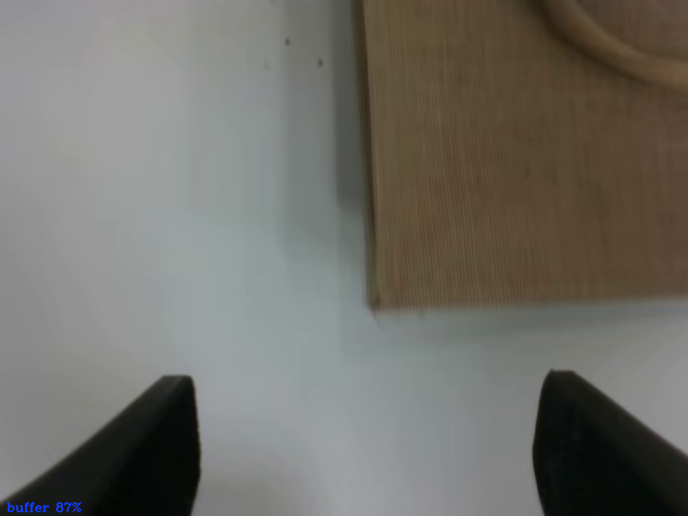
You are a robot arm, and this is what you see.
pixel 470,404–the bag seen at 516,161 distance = 14.9 cm
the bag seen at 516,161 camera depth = 36.7 cm
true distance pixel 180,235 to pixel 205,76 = 10.1 cm
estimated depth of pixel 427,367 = 40.2 cm
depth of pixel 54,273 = 39.7 cm
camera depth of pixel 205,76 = 41.0 cm
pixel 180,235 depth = 40.2 cm
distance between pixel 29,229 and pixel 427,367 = 25.6 cm
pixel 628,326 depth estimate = 40.9 cm
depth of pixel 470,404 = 40.2 cm
